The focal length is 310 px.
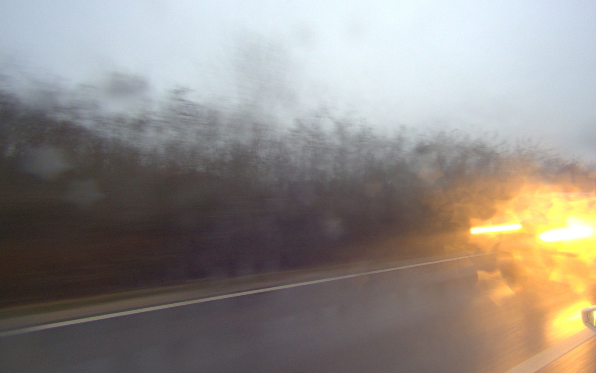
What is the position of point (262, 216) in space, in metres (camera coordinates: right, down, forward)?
(-1.27, 0.89, 10.33)

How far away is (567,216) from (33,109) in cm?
2102

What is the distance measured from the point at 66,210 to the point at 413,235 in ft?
41.1

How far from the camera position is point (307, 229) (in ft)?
35.7

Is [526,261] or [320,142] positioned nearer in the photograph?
[526,261]

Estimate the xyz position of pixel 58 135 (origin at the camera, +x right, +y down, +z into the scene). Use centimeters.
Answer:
(-1219, -257, 1543)

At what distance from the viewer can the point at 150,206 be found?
8773 millimetres

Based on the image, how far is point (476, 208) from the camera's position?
16.6m

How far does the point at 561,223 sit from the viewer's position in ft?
22.6

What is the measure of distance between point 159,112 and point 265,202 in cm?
1032

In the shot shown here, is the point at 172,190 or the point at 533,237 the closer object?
the point at 533,237

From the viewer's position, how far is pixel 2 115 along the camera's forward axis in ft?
48.4

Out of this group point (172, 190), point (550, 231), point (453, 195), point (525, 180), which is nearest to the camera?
point (550, 231)

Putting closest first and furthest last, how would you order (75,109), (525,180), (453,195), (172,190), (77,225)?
(77,225) < (172,190) < (453,195) < (75,109) < (525,180)

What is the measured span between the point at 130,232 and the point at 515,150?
156ft

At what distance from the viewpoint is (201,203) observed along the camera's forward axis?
9.12 metres

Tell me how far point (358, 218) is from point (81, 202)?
9059mm

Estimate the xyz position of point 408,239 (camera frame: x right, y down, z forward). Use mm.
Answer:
(4784, 2162, 13488)

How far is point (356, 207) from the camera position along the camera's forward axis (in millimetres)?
12332

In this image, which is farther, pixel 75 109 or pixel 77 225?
pixel 75 109

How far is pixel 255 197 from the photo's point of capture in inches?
413

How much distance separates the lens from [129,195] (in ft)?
27.5

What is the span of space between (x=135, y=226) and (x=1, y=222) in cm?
262
